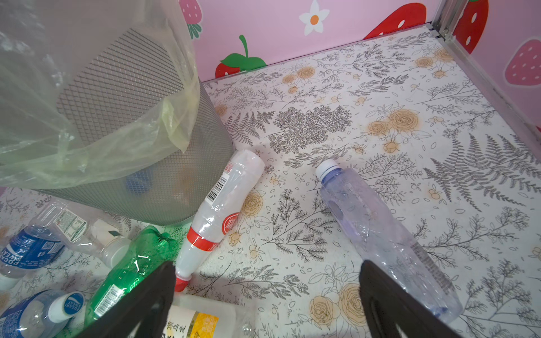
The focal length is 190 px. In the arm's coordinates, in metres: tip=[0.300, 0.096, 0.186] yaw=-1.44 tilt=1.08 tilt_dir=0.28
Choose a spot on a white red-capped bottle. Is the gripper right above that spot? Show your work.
White red-capped bottle: pixel (215, 218)
Going straight down, the gripper lands at: (301, 290)
Offset right in the image ≈ -0.106 m
Offset up in the image ≈ 0.078 m
Image right, in the arm's axes = (cos(yaw), sin(yaw)) = (cos(-1.44), sin(-1.44)) = (0.130, -0.991)
Image up, in the arm's axes = (-sin(yaw), cos(yaw)) = (0.991, 0.130)
Move = offset right × image right + offset up × image up = -0.106 × (0.130, -0.991) + 0.078 × (0.991, 0.130) = (0.064, 0.115) m
New position = tip + move = (0.300, 0.096) + (0.064, 0.115) = (0.364, 0.211) m
Length of the move = √(0.064² + 0.115²) = 0.132 m
Lined up (within 0.02 m)? 0.132 ≥ 0.02, so no
